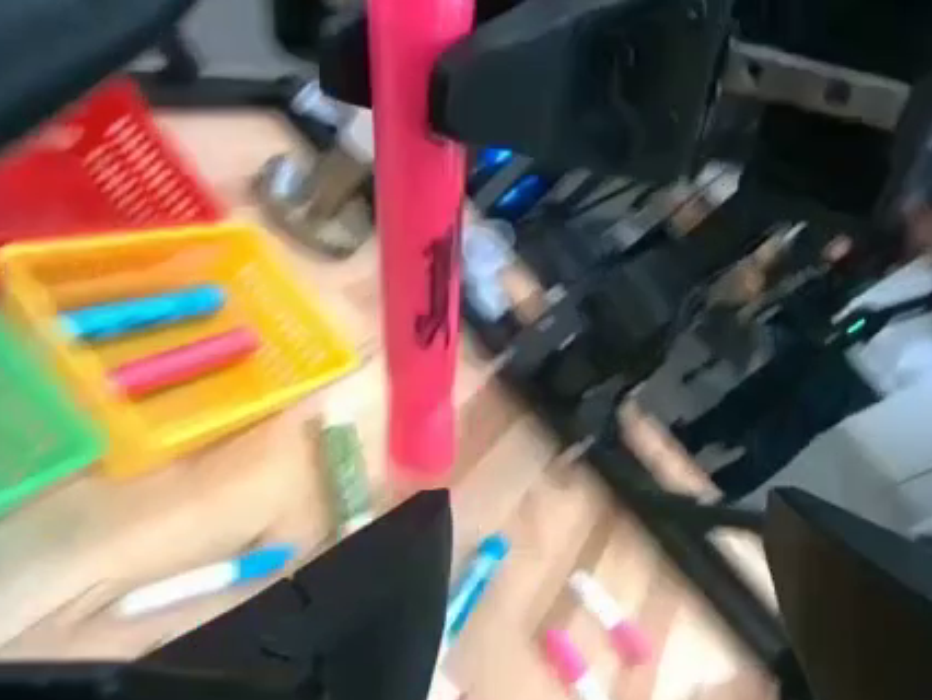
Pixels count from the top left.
Q: To center the gripper on the yellow bin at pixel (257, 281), go left or right?
A: left
Q: From the tips of the fingers, how far forward along the approach axis is the yellow bin (cm)?
A: 34.1 centimeters
